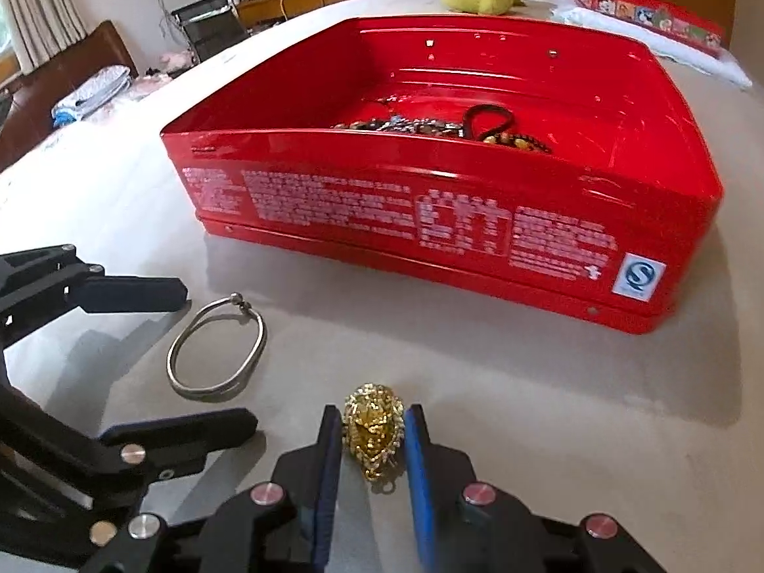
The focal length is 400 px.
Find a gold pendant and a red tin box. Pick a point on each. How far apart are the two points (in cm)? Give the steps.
Gold pendant: pixel (373, 428), depth: about 11.9 cm
Red tin box: pixel (437, 219), depth: about 14.0 cm
Gap in the image plane: about 7.2 cm
Depth gap = 14.0 - 11.9 = 2.1 cm
Total distance = sqrt(gap in the image plane^2 + depth gap^2) = sqrt(7.2^2 + 2.1^2) = 7.5 cm
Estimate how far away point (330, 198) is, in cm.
15.5
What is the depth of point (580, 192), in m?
0.106
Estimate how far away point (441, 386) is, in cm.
13.9
